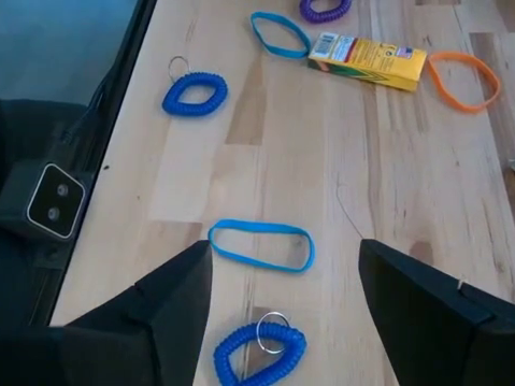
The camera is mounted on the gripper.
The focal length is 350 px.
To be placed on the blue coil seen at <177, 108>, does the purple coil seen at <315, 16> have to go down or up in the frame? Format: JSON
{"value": "down"}

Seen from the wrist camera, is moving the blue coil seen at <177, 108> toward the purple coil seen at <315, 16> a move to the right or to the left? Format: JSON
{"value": "right"}

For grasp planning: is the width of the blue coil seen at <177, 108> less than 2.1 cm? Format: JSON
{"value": false}

